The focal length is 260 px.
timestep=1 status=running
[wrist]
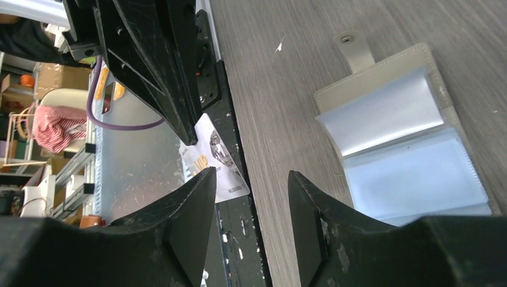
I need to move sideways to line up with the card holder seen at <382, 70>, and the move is 4.5 inches to the right.
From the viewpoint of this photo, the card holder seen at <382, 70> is 8.9 inches away.
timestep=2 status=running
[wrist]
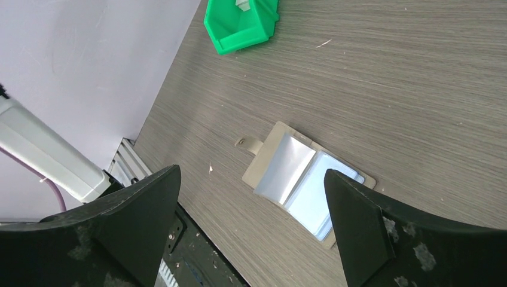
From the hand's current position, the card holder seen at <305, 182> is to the right.
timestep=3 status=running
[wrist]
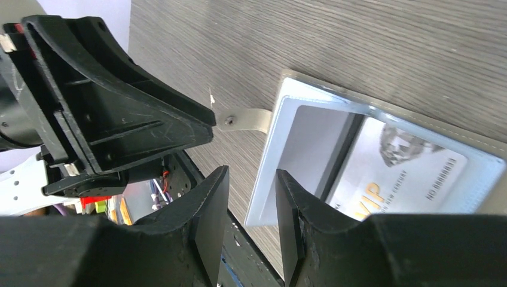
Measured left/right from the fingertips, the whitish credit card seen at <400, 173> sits 3.4 inches to the right.
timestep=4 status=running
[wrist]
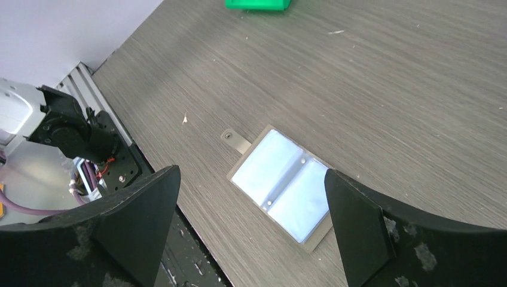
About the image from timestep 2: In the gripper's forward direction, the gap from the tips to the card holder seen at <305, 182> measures 3.9 inches.
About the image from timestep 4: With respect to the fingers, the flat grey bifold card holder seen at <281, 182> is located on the right.
